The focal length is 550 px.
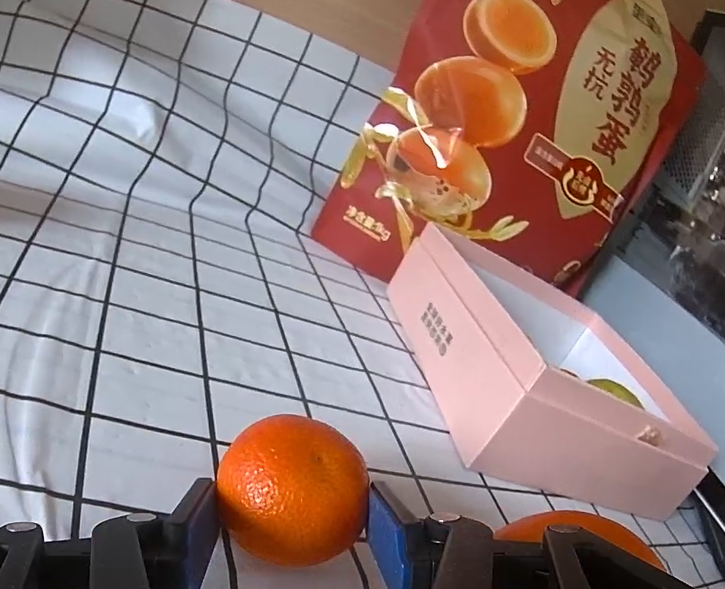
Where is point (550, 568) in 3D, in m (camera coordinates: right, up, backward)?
(0.035, -0.047, -0.084)

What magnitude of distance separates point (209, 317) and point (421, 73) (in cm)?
27.0

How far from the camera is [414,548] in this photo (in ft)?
0.349

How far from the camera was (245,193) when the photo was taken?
42.3 cm

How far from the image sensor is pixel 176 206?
386 millimetres

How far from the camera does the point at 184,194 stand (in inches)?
15.25

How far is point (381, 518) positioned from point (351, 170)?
358 mm

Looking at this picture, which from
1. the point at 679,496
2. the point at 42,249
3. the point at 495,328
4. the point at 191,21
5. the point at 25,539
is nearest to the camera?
the point at 25,539

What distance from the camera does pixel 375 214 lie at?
1.470 feet

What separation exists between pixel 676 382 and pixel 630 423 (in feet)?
0.619

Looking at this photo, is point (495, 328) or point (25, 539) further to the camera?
point (495, 328)

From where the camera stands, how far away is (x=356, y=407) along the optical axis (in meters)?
0.265

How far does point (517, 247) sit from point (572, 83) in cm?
14.9

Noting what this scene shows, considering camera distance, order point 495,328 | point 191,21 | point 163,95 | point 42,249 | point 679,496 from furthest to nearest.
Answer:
point 191,21 > point 163,95 > point 679,496 > point 495,328 > point 42,249

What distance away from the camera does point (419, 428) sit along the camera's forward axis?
277 mm

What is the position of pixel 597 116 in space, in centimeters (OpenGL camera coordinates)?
(20.4, 15.5, -42.4)

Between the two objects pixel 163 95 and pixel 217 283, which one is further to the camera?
pixel 163 95

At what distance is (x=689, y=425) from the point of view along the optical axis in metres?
0.345

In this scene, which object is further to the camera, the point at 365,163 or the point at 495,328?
the point at 365,163

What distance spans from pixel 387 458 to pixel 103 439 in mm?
128

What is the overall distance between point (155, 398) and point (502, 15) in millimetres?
384

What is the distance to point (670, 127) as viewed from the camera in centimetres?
45.9

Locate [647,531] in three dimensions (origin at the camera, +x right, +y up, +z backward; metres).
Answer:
(0.197, -0.149, -0.307)
